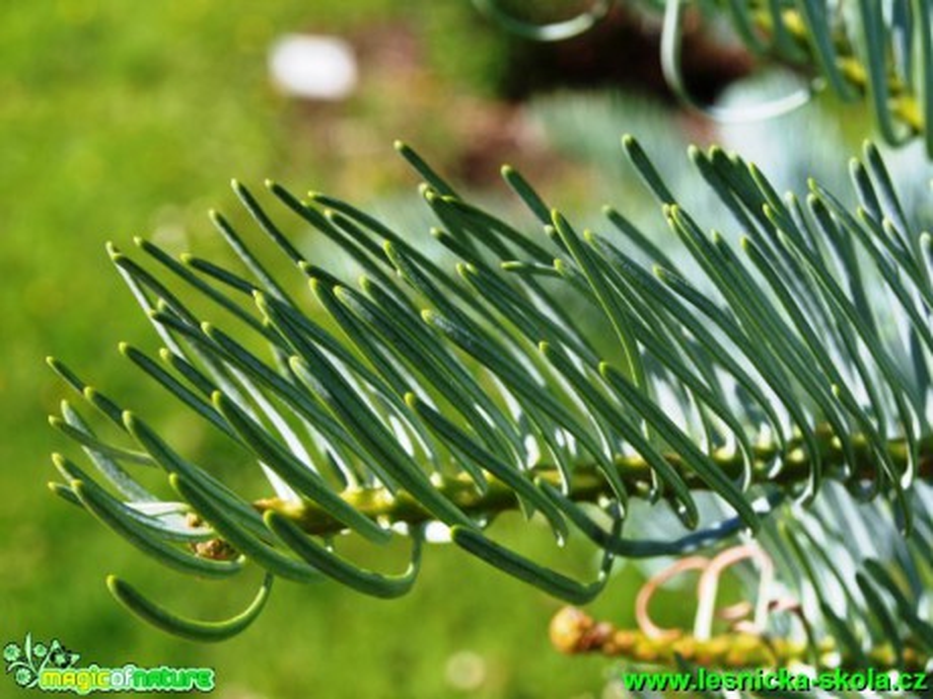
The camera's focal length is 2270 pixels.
> what length is the blurred white object
Round it.
0.1 meters
> what depth is the blurred white object at
(a) 4.9 meters
(b) 2.3 meters
b
